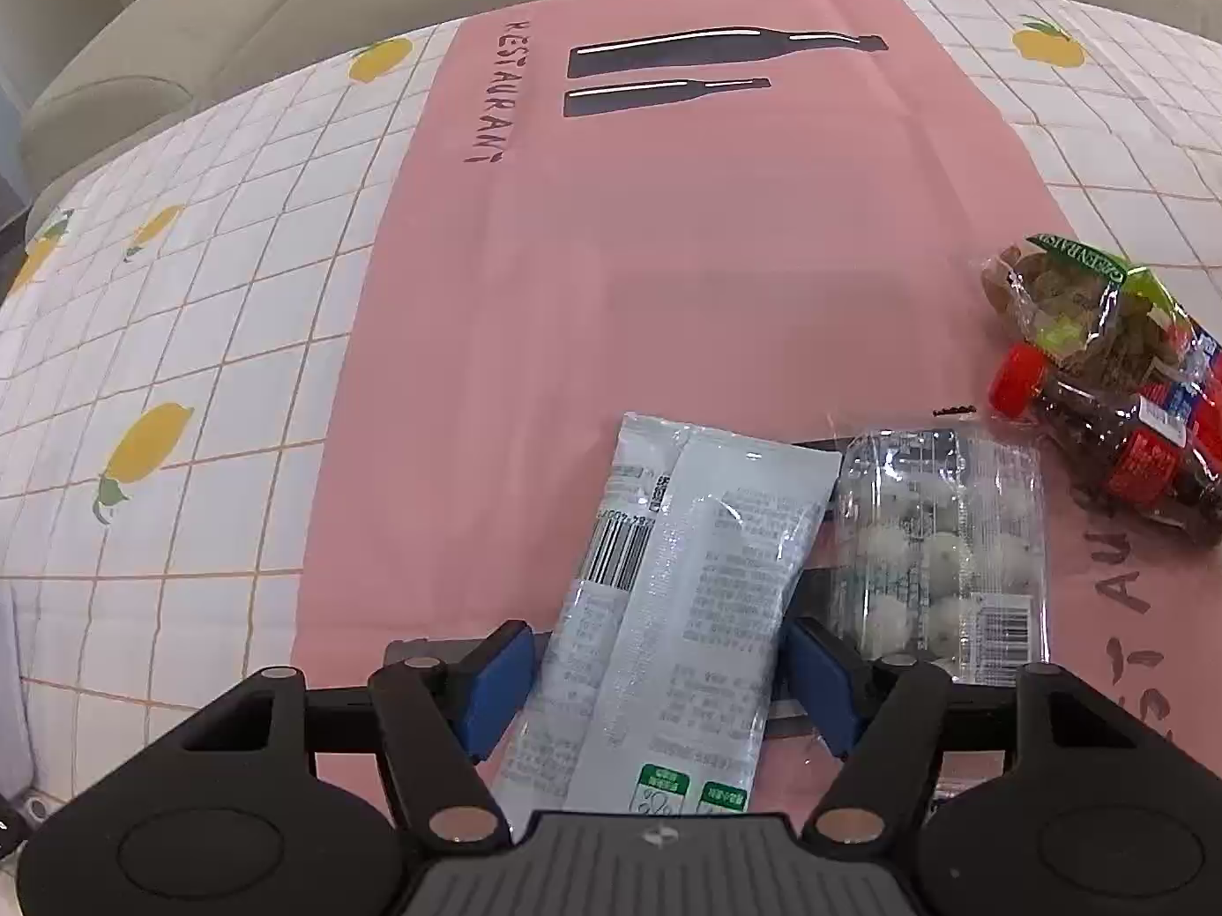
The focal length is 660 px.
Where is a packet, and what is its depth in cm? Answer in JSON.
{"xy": [673, 741], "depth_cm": 14.0}
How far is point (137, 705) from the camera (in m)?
0.17
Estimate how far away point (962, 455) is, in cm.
16.5
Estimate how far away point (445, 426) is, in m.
0.20
